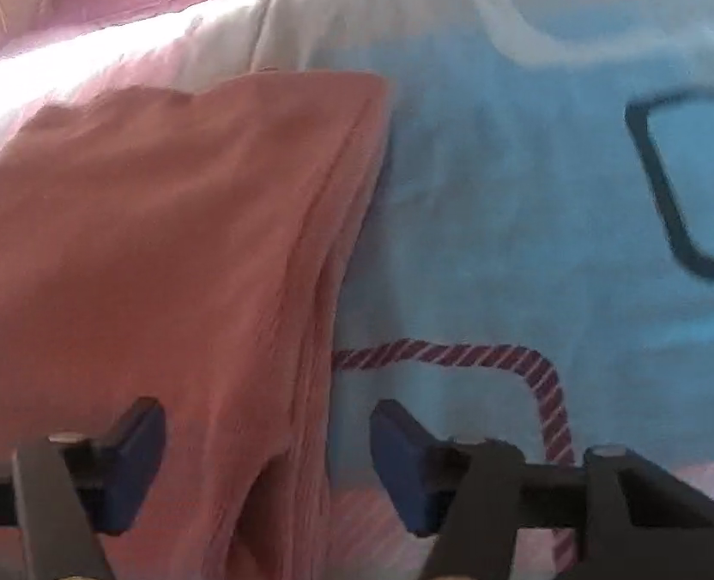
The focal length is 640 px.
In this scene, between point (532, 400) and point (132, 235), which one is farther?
point (132, 235)

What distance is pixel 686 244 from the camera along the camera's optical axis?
208 mm

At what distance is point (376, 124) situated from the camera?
0.929 feet

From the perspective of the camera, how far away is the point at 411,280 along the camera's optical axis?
0.760ft

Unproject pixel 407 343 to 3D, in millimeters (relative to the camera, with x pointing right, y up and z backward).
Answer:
(17, -18, -213)

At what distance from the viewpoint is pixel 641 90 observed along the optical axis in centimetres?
27.0

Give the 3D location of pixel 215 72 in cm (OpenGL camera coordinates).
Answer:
(-9.1, 14.4, -39.5)

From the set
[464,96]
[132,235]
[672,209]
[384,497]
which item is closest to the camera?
[384,497]

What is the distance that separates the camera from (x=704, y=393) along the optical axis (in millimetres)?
171

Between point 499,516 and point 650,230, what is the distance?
0.581 ft

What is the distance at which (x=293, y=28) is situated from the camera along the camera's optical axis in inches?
16.12

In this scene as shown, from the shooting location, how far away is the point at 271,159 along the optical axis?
0.902 ft

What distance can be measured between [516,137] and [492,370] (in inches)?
4.74

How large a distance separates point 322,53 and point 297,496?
0.282m

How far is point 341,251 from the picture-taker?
246 millimetres

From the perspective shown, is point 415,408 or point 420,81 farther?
point 420,81

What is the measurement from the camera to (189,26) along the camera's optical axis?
1.537 ft

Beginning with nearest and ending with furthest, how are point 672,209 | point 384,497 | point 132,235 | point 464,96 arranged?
1. point 384,497
2. point 672,209
3. point 132,235
4. point 464,96

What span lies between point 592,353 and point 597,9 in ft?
0.783

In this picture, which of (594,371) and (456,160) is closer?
(594,371)

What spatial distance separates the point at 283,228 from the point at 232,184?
45 millimetres

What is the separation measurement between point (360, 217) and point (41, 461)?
190mm

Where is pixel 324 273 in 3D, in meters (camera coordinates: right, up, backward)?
(-0.012, 0.006, -0.239)
